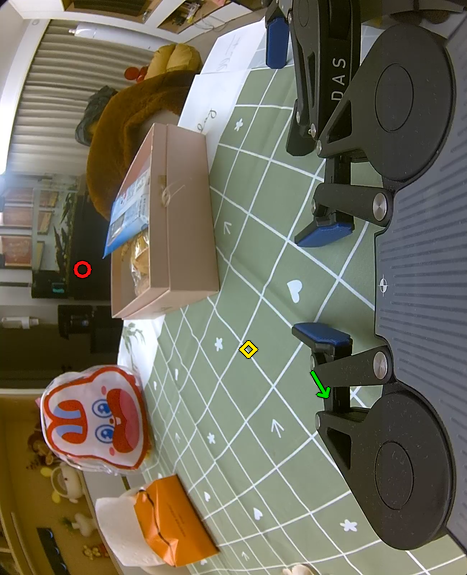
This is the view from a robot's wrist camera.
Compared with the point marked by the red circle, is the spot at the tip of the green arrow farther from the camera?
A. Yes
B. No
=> B
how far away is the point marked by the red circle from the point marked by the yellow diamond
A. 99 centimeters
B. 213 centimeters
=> B
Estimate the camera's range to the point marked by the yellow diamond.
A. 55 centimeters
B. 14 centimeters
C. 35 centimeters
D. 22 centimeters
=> D
